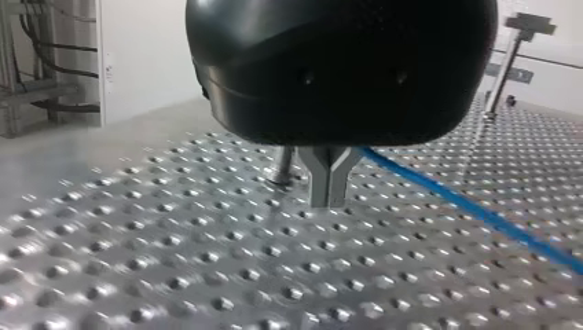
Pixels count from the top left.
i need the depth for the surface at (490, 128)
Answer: 45 centimetres.
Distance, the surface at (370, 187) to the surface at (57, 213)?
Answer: 18 centimetres.
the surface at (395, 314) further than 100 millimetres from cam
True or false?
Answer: True.
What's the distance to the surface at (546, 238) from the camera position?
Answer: 24 centimetres.
